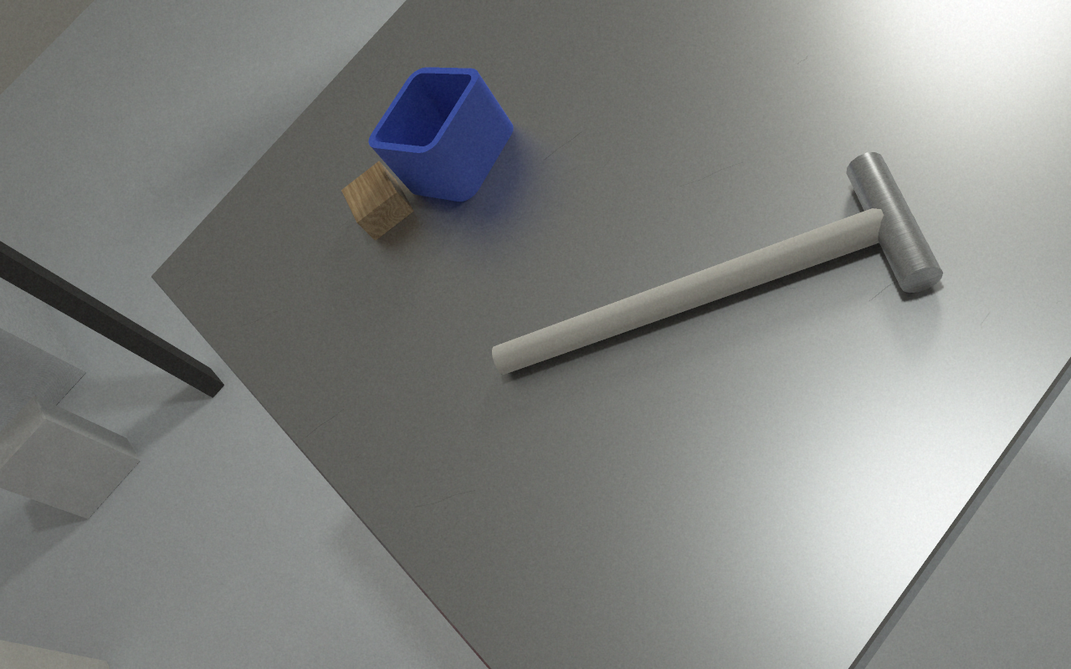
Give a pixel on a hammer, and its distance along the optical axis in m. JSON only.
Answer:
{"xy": [754, 270], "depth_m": 0.566}

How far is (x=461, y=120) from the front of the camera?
2.437ft

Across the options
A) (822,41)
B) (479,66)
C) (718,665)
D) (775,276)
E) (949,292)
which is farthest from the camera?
(479,66)

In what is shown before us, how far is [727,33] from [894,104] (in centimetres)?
19.0

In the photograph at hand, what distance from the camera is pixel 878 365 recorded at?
1.687 ft

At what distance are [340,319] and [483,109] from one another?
0.819 feet

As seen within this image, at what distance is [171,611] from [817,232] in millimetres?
1731

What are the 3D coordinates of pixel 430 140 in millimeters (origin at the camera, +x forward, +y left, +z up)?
(836, 113, 208)

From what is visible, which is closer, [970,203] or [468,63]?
[970,203]

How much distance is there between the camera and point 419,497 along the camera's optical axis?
0.63 meters

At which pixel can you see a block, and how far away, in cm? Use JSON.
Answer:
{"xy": [376, 201], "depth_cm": 79.4}

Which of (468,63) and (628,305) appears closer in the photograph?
(628,305)

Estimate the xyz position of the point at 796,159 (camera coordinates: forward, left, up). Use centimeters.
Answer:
(62.7, -21.0, 14.1)

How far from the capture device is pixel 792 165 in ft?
2.05

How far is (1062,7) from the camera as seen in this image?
0.59 m

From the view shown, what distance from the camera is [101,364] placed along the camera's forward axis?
7.884ft

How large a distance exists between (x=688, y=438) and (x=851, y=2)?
424 mm

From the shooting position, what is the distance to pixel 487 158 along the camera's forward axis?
78.3cm

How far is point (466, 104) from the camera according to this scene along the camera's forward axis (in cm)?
74.4
